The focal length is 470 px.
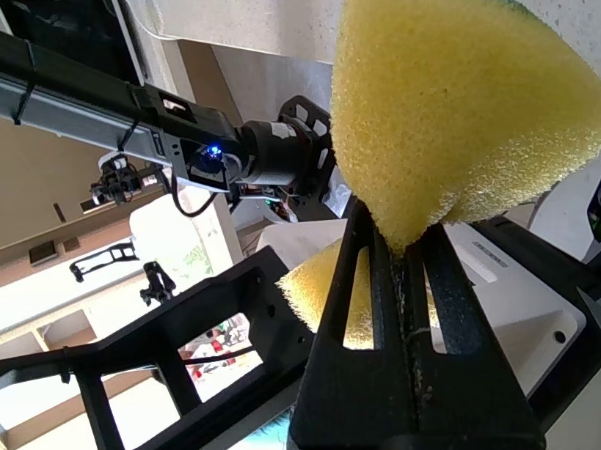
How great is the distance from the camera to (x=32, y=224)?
314.5 centimetres

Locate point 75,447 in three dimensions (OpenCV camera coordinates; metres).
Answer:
(-1.526, 1.524, 3.361)

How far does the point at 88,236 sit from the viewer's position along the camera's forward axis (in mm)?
3306

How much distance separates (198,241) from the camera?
177.1 centimetres

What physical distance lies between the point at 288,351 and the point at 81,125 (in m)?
0.348

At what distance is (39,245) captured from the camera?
10.508 ft

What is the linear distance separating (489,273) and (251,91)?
282.7cm

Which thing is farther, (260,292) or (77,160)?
(77,160)

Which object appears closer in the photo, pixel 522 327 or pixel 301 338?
pixel 301 338

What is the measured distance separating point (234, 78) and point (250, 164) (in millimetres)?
2751

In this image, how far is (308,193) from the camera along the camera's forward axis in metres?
0.682

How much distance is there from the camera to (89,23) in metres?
1.312

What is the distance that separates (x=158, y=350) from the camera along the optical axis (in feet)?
1.061

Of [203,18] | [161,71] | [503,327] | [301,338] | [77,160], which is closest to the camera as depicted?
[301,338]

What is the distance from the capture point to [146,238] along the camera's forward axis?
1777 mm

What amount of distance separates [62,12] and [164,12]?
0.421 m

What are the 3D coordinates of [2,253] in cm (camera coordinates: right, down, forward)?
(-185.1, 18.1, 312.1)
